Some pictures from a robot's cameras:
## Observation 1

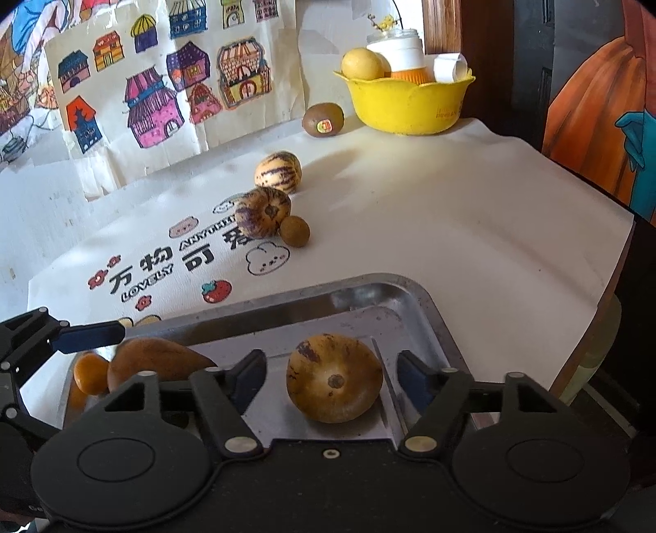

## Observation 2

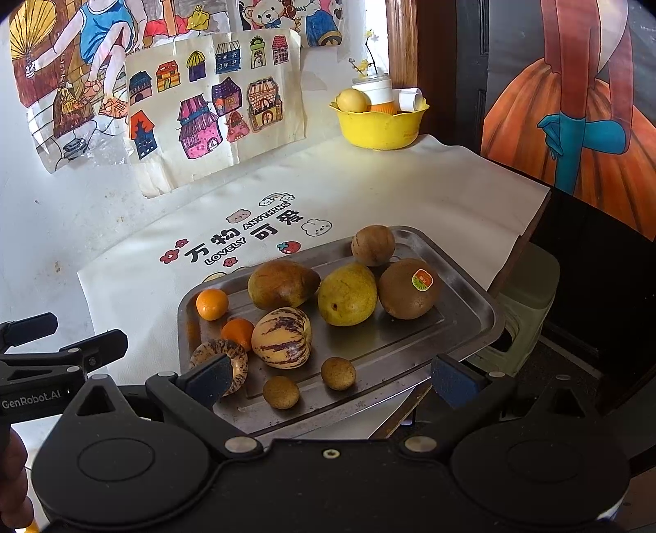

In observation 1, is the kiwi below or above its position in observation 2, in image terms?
above

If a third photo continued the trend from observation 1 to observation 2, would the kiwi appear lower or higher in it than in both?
lower

